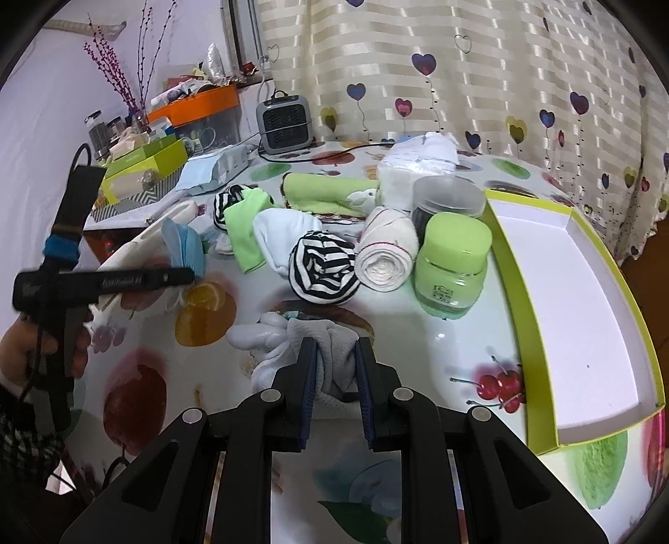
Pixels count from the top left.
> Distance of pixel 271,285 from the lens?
22.5 centimeters.
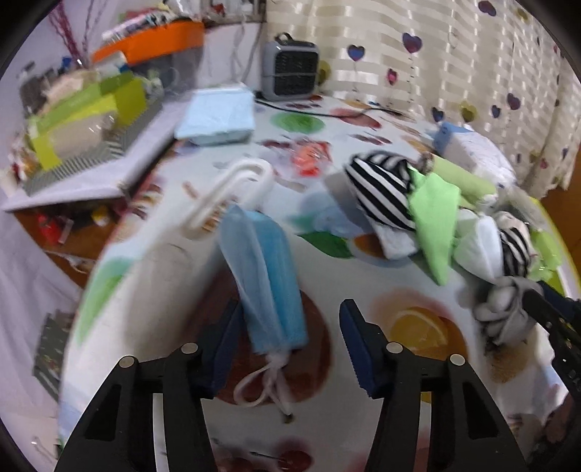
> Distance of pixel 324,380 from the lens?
11.1 centimeters.
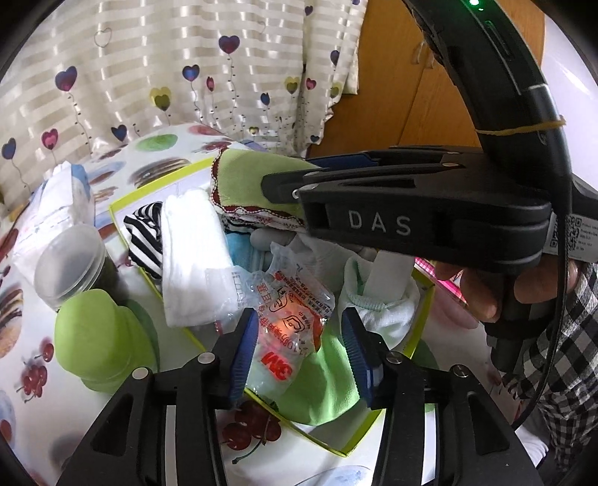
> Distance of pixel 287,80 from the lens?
64.9 centimeters.
